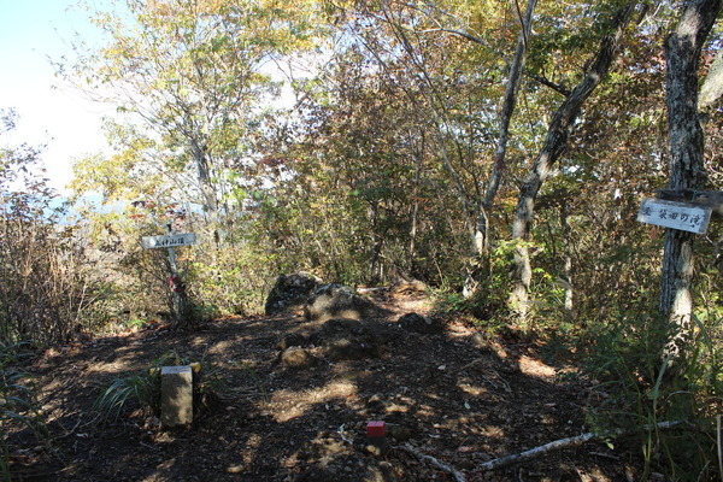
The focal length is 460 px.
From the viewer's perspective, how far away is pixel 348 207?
25.1 feet

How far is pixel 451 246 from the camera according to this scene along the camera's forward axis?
25.3 feet

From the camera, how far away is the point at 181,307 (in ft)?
16.5

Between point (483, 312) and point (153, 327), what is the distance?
3.81 meters

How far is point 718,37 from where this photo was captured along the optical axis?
5.32 meters

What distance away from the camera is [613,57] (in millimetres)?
4559

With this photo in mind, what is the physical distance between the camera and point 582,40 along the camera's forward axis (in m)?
4.56

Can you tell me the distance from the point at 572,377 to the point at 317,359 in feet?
6.51

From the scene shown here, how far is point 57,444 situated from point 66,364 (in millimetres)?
1630

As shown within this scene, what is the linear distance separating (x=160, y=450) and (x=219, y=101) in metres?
10.9

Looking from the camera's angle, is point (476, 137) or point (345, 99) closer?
point (476, 137)

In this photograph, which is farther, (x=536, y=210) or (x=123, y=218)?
(x=123, y=218)

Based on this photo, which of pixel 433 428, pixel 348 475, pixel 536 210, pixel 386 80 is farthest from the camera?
pixel 386 80

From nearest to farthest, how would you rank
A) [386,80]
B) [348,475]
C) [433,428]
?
[348,475] → [433,428] → [386,80]

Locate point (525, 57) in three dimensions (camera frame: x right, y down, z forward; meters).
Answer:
(1.71, -1.91, 4.83)

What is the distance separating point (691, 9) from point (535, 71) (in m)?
2.23

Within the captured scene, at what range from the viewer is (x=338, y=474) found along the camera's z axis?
2.24 m

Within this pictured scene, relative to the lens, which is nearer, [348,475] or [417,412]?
[348,475]

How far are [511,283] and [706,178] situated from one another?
2.19m

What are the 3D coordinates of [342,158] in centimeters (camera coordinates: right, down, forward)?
(-31, -138, 776)

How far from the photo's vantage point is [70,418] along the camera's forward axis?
3.01 meters

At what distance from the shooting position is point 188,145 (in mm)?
13031

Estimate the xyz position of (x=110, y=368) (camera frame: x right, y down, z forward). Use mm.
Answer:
(-2143, 1085, 3959)
